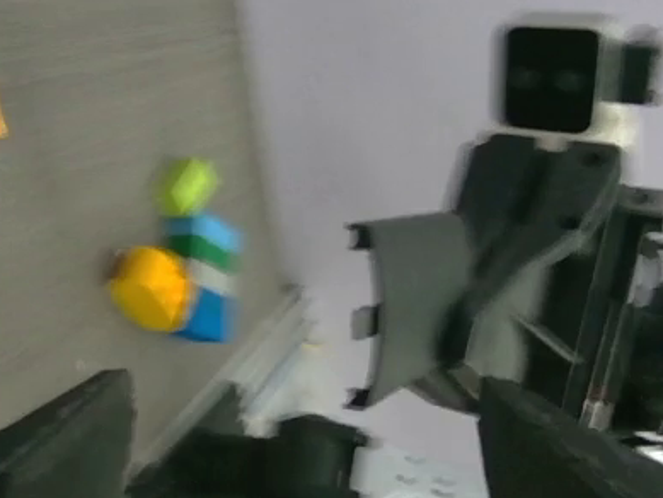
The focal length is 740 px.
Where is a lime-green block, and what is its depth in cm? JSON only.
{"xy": [191, 179], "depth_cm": 59.8}
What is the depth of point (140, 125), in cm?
57.2
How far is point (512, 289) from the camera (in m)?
0.200
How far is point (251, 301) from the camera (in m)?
0.765
